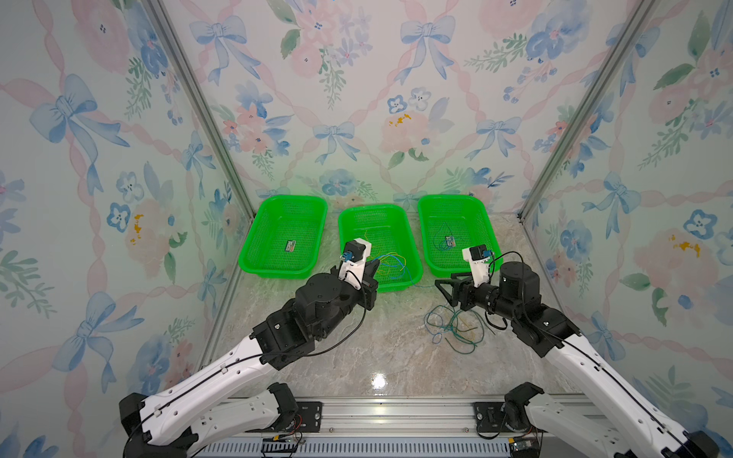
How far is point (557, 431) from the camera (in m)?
0.574
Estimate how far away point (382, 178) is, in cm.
113.3
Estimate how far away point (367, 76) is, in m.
0.847
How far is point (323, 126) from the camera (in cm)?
96.8
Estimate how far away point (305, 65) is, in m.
0.825
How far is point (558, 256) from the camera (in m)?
1.052
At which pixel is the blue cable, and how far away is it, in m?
(439, 237), 1.155 m
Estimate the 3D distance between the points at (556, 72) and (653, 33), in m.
0.203
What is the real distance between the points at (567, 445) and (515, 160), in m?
0.879
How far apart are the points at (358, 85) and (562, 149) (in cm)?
73.0
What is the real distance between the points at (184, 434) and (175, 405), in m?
0.057
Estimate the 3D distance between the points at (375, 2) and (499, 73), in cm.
39.9
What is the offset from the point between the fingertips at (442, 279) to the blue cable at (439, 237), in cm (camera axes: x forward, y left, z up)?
41.7, -9.5, 11.8
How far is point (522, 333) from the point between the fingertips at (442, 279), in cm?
23.6
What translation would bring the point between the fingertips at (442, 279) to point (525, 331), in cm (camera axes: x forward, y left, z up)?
-20.6, -10.3, -7.1
